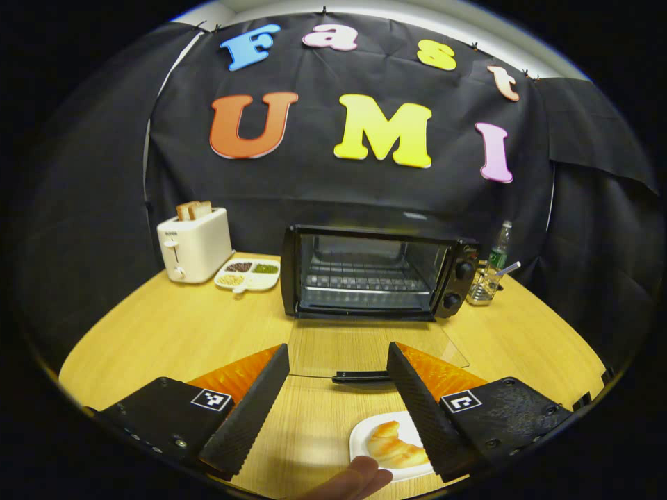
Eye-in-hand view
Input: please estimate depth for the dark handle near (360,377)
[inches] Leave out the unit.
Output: 9.1
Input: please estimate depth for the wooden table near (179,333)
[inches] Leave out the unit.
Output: 10.8
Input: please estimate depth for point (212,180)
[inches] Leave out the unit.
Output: 24.0
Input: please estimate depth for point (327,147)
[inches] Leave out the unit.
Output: 24.6
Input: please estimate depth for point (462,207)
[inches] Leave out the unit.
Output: 26.6
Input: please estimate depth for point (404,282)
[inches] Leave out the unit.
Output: 16.0
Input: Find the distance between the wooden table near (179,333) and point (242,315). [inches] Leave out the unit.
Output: 5.0
